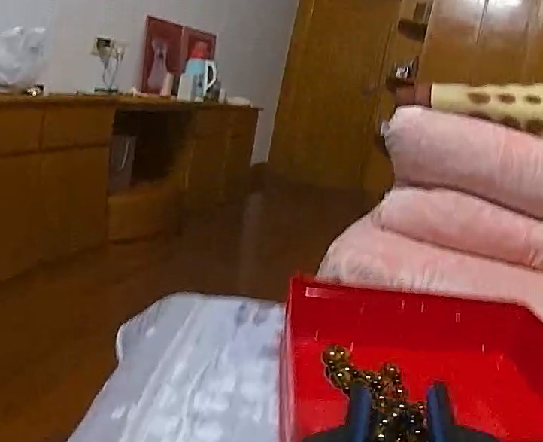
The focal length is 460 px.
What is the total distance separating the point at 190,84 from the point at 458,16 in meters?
2.060

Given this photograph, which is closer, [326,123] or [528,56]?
[528,56]

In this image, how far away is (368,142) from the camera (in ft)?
12.780

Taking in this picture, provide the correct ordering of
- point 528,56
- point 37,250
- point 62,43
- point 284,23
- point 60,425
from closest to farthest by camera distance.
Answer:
point 60,425
point 37,250
point 62,43
point 528,56
point 284,23

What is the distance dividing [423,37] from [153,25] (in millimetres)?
2129

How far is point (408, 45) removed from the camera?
3.489 metres

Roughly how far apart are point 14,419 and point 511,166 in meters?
1.290

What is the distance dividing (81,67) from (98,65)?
12.0 centimetres

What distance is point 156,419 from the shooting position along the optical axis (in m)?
0.304

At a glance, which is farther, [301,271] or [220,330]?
[301,271]

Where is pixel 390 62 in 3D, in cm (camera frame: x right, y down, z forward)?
(92.9, -133.9, 363.1)

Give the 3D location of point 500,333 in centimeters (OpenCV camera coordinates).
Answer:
(23.8, 11.7, 43.2)

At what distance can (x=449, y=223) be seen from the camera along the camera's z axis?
3.263ft

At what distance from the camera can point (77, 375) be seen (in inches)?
43.76

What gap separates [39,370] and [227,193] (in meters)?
1.897

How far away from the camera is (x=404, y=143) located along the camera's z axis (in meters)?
1.031

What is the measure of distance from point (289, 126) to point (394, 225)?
10.701ft

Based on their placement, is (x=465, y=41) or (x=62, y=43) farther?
(x=465, y=41)

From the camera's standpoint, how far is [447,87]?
105.9cm

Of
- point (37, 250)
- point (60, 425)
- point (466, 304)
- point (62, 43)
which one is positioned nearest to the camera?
point (466, 304)

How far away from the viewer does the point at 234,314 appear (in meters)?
0.484

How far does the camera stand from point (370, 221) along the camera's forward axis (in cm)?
114.8

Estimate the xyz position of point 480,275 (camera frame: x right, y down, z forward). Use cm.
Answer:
(43.7, 11.1, 89.6)
